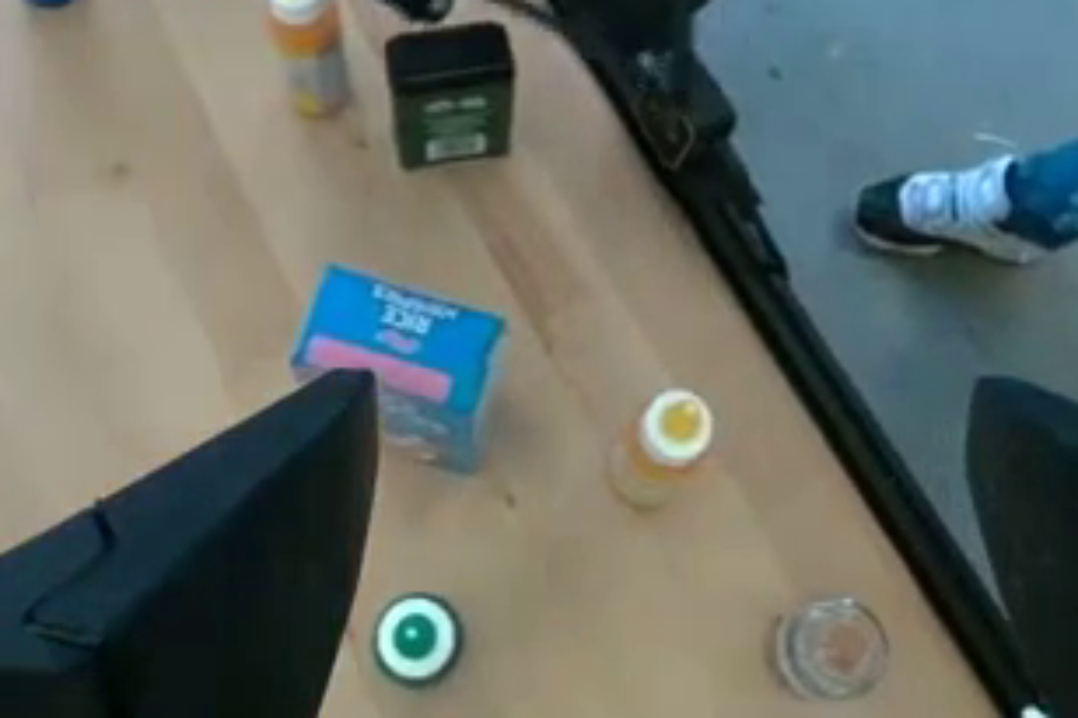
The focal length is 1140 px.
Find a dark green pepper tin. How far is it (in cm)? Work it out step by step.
Pixel: (453, 96)
Edges: (394, 102), (512, 87)
Size in the image = √((512 − 394)² + (102 − 87)²) = 119 px
Physical size ≈ 5.5 cm
Depth = focal length × physical size ÷ size in the image = 1140 × 5.5 ÷ 119 = 52.7 cm
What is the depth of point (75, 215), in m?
0.560
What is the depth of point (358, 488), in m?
0.100
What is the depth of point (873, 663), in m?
0.451
